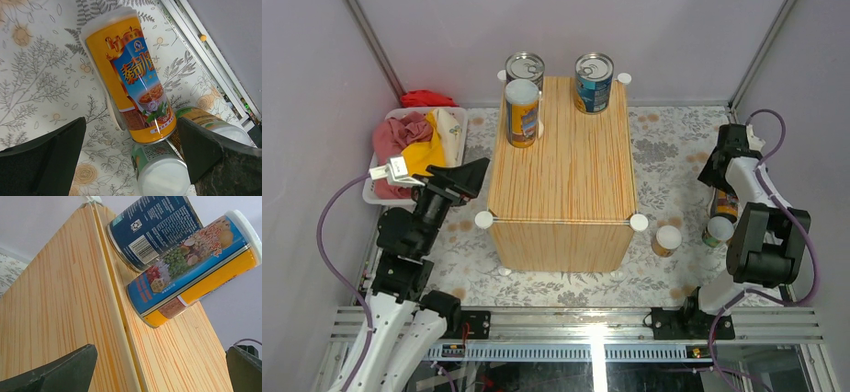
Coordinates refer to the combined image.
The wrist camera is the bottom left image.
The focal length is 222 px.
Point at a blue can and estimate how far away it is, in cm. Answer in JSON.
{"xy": [151, 226], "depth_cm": 27.2}
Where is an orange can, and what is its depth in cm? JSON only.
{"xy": [197, 268], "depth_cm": 21.8}
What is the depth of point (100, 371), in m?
0.200
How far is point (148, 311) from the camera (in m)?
0.240
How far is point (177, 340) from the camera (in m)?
0.303
